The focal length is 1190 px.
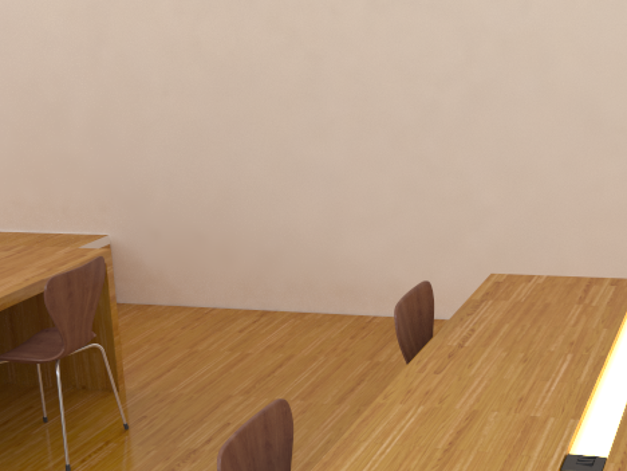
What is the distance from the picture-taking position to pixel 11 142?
6472mm

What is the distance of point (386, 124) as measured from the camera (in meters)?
5.69

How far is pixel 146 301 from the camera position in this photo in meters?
6.39

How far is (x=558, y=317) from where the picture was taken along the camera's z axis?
3.60 metres

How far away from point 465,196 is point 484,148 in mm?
248

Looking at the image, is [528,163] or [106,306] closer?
[106,306]

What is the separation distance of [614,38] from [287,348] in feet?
6.61

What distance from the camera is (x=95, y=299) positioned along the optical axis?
172 inches

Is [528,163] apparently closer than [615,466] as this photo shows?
No

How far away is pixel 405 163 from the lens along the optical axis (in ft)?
18.7

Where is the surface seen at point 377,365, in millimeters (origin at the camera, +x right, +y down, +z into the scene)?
(278, 567, 5149)

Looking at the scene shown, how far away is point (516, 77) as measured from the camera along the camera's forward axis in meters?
5.42

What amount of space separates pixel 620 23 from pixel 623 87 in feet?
0.92

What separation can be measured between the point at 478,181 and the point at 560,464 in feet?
10.4

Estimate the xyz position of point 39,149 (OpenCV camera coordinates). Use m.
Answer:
(-1.45, -0.45, 6.42)

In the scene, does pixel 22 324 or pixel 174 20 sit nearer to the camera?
pixel 22 324

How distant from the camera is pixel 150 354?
549 cm

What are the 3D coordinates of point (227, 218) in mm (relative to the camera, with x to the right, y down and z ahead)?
(-439, -87, 6105)

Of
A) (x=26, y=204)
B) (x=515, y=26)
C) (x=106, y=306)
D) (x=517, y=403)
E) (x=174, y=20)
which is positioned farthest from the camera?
(x=26, y=204)

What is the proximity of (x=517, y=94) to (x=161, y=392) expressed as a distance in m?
2.09

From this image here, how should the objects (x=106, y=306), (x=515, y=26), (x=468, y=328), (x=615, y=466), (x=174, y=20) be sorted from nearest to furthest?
(x=615, y=466) → (x=468, y=328) → (x=106, y=306) → (x=515, y=26) → (x=174, y=20)

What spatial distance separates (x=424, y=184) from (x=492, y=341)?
7.70 ft

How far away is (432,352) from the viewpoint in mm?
3338
